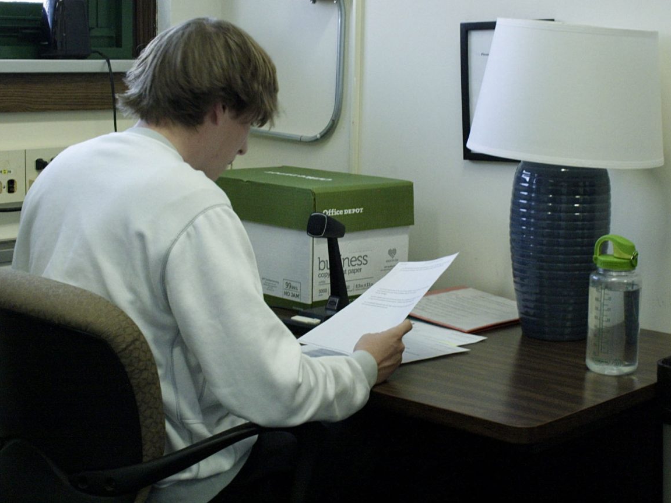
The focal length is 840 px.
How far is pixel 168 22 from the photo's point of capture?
228 centimetres

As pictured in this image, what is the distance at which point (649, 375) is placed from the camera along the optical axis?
1.38m

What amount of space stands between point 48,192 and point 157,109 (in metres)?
0.20

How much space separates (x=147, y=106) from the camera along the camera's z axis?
1.26 meters

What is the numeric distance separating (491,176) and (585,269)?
431mm

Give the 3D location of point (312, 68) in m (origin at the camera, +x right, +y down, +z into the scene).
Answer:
(-0.06, -0.49, 2.24)

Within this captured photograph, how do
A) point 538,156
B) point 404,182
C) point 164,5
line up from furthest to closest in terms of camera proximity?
point 164,5
point 404,182
point 538,156

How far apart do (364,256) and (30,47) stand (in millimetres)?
1022

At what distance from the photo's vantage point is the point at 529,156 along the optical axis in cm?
141

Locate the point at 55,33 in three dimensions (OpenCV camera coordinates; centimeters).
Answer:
(-69, -53, 206)

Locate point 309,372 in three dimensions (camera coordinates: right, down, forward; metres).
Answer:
(-0.04, 0.17, 1.16)

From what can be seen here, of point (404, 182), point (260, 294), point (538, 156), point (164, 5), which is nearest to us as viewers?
point (260, 294)

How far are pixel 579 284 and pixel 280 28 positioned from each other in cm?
119

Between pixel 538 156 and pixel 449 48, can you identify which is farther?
pixel 449 48

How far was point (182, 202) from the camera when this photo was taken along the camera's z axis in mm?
1093

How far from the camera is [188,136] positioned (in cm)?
127

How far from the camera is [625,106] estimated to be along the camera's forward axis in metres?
1.40

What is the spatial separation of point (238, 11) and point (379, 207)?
0.90 meters

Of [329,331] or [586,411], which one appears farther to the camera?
[329,331]

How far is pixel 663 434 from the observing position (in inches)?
54.7

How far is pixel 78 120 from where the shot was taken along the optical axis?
2128 millimetres

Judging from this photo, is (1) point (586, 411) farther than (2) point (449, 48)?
No

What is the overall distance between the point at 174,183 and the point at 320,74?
1.19 m
